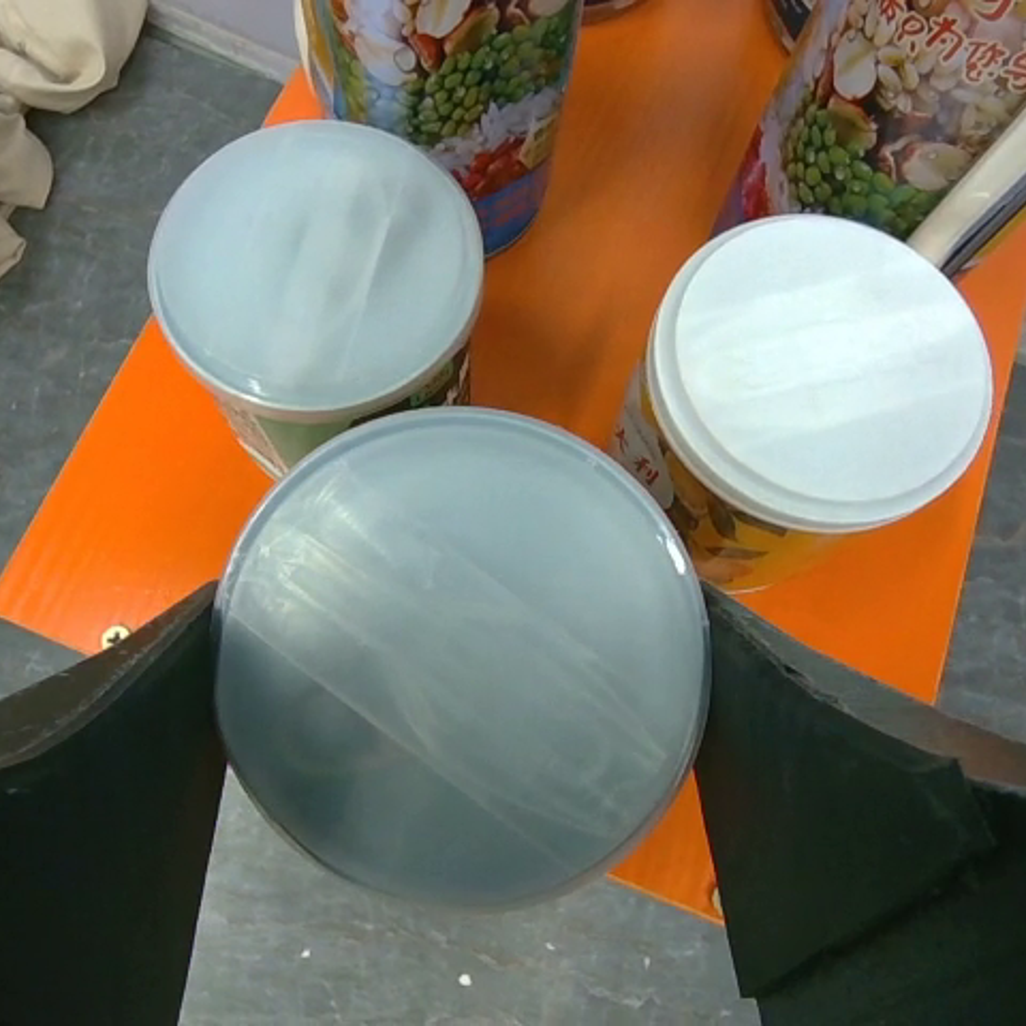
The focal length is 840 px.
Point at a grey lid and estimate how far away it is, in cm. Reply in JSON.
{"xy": [462, 620], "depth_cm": 12.5}
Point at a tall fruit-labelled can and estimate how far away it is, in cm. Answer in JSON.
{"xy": [458, 75], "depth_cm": 18.0}
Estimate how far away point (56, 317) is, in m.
0.631
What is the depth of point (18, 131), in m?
0.630
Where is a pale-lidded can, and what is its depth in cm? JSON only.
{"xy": [894, 90], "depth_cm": 15.5}
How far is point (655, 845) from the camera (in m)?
0.202
